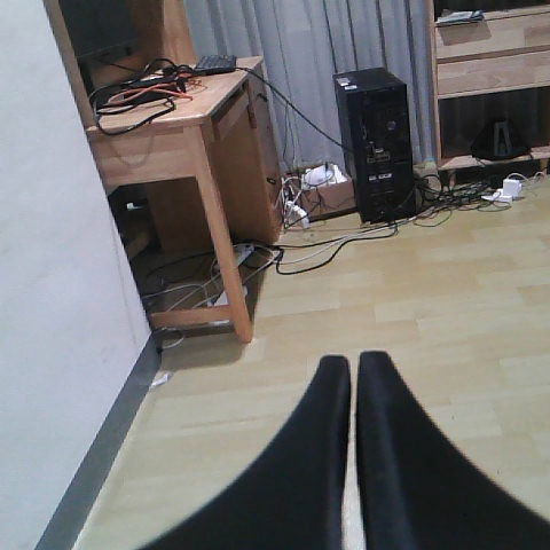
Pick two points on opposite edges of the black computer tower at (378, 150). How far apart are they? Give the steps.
Physical span ≈ 70.3 cm
Edge pixels: (368, 69), (387, 220)
Apparent span = sqrt((387 - 368)^2 + (220 - 69)^2) = 152 px
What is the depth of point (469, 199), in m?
2.66
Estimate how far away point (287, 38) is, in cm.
290.2
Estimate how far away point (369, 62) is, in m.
2.95
